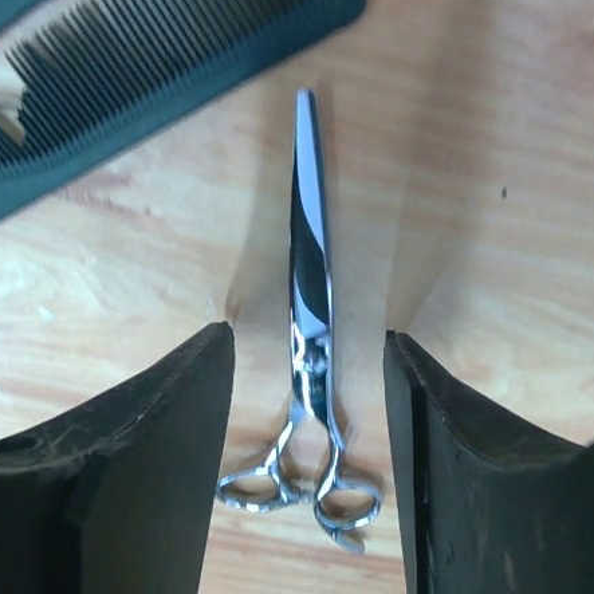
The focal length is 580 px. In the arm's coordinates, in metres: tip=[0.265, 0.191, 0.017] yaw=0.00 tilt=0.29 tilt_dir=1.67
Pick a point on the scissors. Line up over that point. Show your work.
Scissors: at (309, 251)
Where the gripper would land: (306, 338)
Gap right in the picture ~ 0.002 m
Gap up in the picture ~ 0.027 m
Picture right, in the arm's axes = (cos(yaw), sin(yaw)) = (cos(0.00), sin(0.00)) = (1.000, 0.000)
Picture up, in the arm's axes = (-sin(yaw), cos(yaw)) = (0.000, 1.000)
Move = gap right * picture right + gap up * picture up = 0.002 * (1.000, 0.000) + 0.027 * (0.000, 1.000) = (0.002, 0.027) m
Target = tip + move = (0.265, 0.191) + (0.002, 0.027) = (0.267, 0.218) m
Distance to move = sqrt(0.002**2 + 0.027**2) = 0.027 m
Already lined up (within 0.02 m)? 0.027 >= 0.02, so no
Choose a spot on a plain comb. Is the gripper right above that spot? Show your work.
Plain comb: at (207, 14)
Where the gripper would land: (306, 338)
Gap right in the picture ~ -0.016 m
Gap up in the picture ~ 0.078 m
Picture right, in the arm's axes = (cos(yaw), sin(yaw)) = (cos(0.00), sin(0.00)) = (1.000, 0.000)
Picture up, in the arm's axes = (-sin(yaw), cos(yaw)) = (0.000, 1.000)
Move = gap right * picture right + gap up * picture up = -0.016 * (1.000, 0.000) + 0.078 * (0.000, 1.000) = (-0.016, 0.078) m
Target = tip + move = (0.265, 0.191) + (-0.016, 0.078) = (0.249, 0.269) m
Distance to move = sqrt((-0.016)**2 + 0.078**2) = 0.080 m
Lined up (within 0.02 m)? 0.080 >= 0.02, so no
